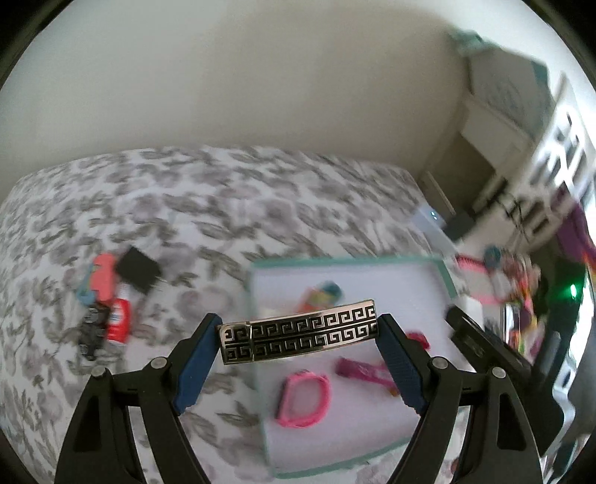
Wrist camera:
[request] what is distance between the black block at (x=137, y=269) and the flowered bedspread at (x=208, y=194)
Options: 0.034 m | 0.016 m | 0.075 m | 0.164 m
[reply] 0.164 m
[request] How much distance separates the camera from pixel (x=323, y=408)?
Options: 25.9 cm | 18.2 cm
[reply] 18.2 cm
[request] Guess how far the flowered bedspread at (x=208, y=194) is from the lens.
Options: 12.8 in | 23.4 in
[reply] 12.8 in
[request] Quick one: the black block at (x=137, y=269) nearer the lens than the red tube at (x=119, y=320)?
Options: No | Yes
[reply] No
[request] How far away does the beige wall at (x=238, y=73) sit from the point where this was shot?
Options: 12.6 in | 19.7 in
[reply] 12.6 in
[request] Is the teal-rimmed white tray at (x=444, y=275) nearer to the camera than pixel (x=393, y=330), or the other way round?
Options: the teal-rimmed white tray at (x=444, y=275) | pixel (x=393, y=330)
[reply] pixel (x=393, y=330)
